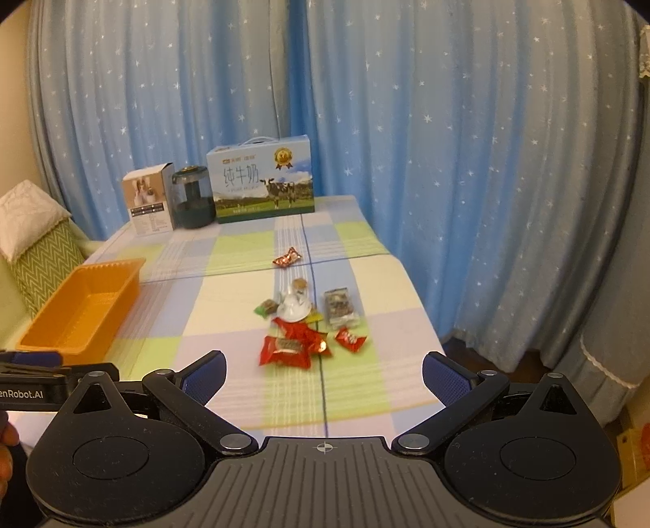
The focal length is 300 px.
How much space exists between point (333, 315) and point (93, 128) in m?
1.463

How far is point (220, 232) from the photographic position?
2.489 feet

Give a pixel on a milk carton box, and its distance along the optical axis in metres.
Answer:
[262,185], 0.769 metres

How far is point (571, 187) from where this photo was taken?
71.2 cm

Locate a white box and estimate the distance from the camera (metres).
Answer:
(150, 200), 0.739 metres

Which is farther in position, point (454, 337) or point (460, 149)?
point (454, 337)

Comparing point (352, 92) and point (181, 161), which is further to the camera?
point (181, 161)

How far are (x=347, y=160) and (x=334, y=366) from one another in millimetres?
740

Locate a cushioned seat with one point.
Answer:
(36, 247)

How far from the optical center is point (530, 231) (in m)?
0.892

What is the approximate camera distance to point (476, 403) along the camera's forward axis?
0.222 ft

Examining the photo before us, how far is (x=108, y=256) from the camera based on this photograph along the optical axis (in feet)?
2.295

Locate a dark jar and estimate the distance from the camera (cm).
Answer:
(193, 197), 78.2 cm

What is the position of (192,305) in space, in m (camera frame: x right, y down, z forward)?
(-0.238, 0.044, 0.514)

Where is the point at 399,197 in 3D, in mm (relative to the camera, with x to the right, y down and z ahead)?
(250, -279, 970)

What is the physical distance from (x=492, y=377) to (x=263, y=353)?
33.8 centimetres

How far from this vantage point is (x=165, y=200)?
74.8 cm

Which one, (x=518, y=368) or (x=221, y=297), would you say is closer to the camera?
(x=221, y=297)

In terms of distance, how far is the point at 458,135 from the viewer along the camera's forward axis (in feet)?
2.639

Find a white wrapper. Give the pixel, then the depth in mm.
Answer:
(294,308), 439 mm

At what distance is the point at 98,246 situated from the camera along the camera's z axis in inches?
47.00

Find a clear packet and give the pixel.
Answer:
(340, 310)

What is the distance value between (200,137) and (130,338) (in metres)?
0.809
